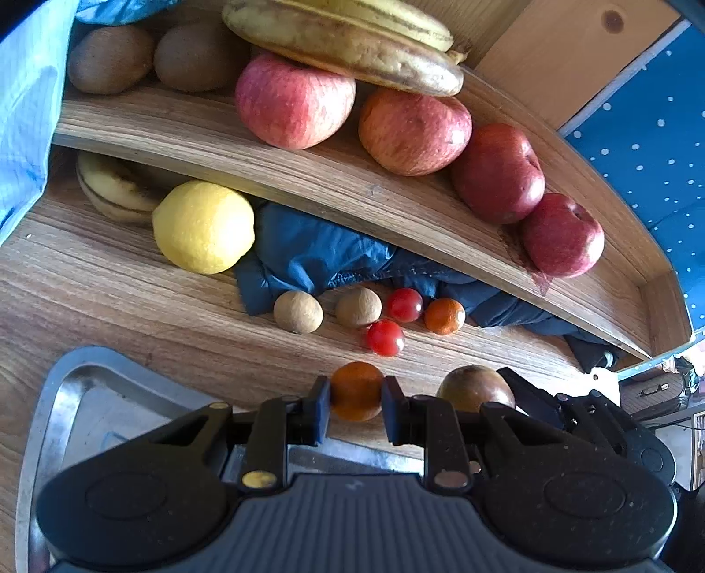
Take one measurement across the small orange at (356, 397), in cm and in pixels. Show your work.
True span: about 2.8 cm
Edge pixels: (356, 361), (356, 422)
Span in the image = 422 - 361 = 61 px
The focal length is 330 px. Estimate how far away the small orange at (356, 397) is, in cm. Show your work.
Distance from the camera = focal length * true span / span in the image = 330 * 2.8 / 61 = 15.1 cm
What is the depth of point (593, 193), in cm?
23.4
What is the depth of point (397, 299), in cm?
22.8
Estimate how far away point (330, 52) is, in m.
0.109
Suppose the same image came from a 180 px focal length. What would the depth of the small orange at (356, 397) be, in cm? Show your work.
Distance from the camera = focal length * true span / span in the image = 180 * 2.8 / 61 = 8.3 cm
